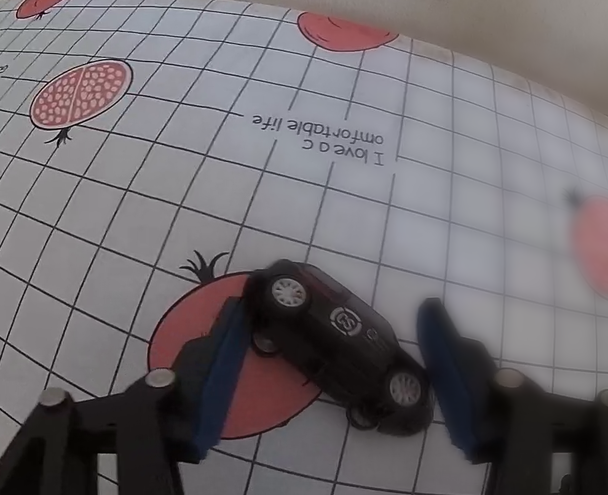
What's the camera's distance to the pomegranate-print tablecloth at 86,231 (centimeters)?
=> I'd estimate 15 centimeters.
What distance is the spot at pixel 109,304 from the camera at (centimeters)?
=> The spot at pixel 109,304 sits about 14 centimeters away.
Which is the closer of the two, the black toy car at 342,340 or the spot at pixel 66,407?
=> It's the spot at pixel 66,407.
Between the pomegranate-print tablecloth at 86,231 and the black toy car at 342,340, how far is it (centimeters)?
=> The distance is about 12 centimeters.
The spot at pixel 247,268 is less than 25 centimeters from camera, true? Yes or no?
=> yes
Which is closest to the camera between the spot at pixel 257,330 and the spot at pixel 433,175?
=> The spot at pixel 257,330 is in front.
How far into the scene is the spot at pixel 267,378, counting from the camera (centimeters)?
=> Approximately 13 centimeters.
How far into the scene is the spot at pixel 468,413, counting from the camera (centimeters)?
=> The camera is 7 centimeters from the spot at pixel 468,413.
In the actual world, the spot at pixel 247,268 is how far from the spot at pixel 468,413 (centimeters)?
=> Looks like 10 centimeters.
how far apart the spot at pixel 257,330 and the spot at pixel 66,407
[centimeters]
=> Around 7 centimeters.
